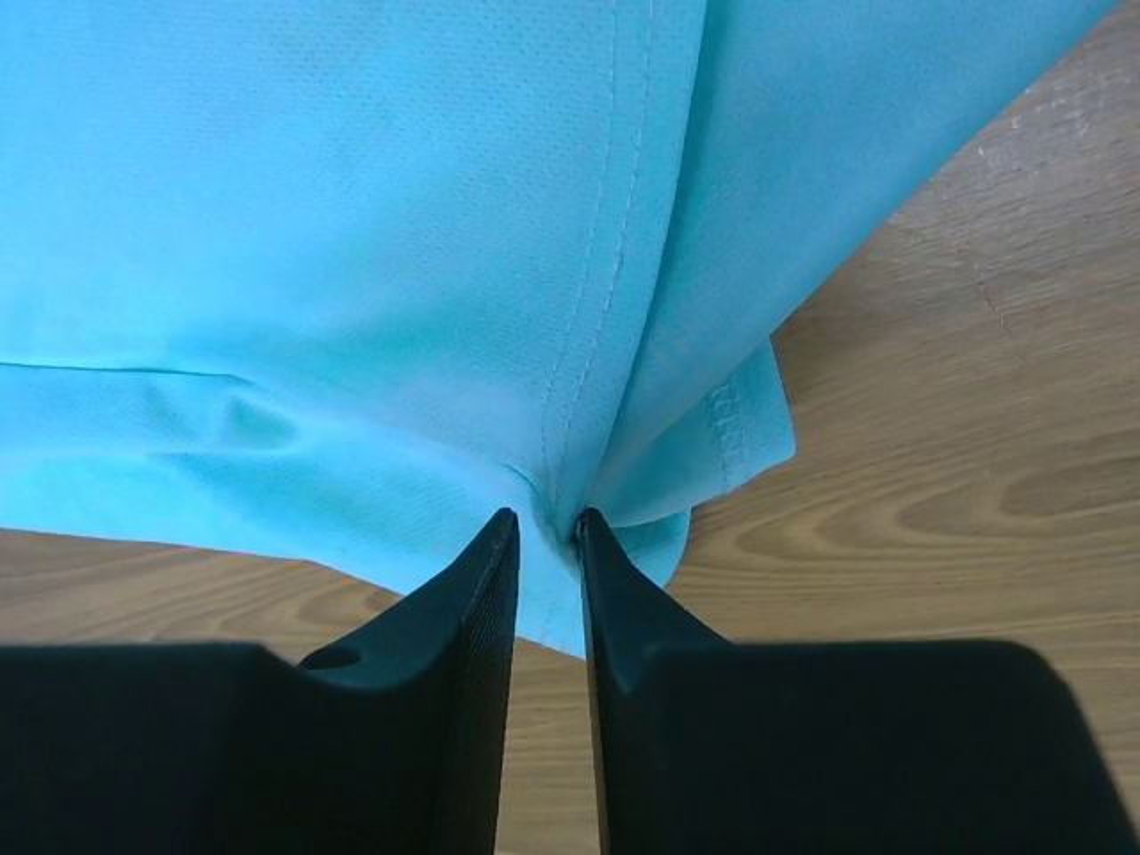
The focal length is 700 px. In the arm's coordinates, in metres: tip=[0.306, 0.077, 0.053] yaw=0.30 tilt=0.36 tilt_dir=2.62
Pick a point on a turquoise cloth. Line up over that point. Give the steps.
Turquoise cloth: at (366, 275)
Spot straight below the gripper: (563, 482)
Gap right in the picture ~ -0.045 m
Gap up in the picture ~ 0.044 m
Picture right, in the arm's axes = (cos(yaw), sin(yaw)) = (cos(0.30), sin(0.30)) = (0.955, 0.296)
Picture up, in the arm's axes = (-sin(yaw), cos(yaw)) = (-0.296, 0.955)
Move = gap right * picture right + gap up * picture up = -0.045 * (0.955, 0.296) + 0.044 * (-0.296, 0.955) = (-0.056, 0.029) m
Goal = tip + move = (0.306, 0.077) + (-0.056, 0.029) = (0.250, 0.106) m
Length of the move = sqrt((-0.056)**2 + 0.029**2) = 0.063 m
Already lined up (within 0.02 m)? 0.063 >= 0.02, so no
